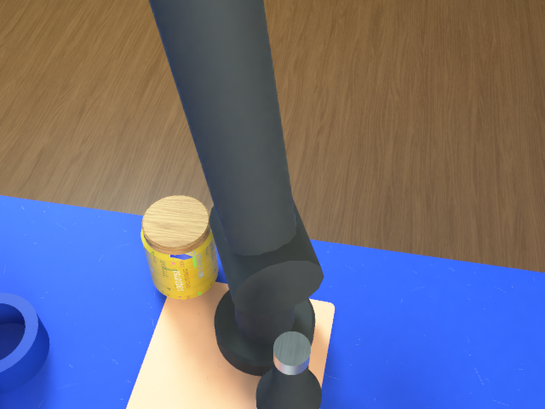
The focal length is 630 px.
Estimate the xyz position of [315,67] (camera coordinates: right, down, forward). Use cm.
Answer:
(14.3, -45.5, 209.7)

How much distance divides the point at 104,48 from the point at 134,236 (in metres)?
1.46

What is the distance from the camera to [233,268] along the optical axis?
0.59 metres

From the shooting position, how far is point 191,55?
1.286ft

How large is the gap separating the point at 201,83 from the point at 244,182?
0.10m

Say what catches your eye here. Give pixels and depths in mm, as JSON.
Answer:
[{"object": "jar", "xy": [180, 247], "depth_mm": 708}]

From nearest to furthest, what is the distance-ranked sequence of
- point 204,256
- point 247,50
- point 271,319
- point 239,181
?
1. point 247,50
2. point 239,181
3. point 271,319
4. point 204,256

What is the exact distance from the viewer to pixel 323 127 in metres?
1.92

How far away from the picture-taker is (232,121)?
436 millimetres

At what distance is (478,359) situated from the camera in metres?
0.75

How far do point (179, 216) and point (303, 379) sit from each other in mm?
281

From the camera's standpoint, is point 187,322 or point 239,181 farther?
point 187,322

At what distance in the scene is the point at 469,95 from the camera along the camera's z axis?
2022mm

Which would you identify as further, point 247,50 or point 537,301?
point 537,301

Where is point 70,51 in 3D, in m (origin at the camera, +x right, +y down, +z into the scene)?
(-0.671, -0.507, 2.131)

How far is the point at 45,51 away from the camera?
2.13m

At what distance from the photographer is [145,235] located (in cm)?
71.9

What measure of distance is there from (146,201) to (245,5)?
1405mm
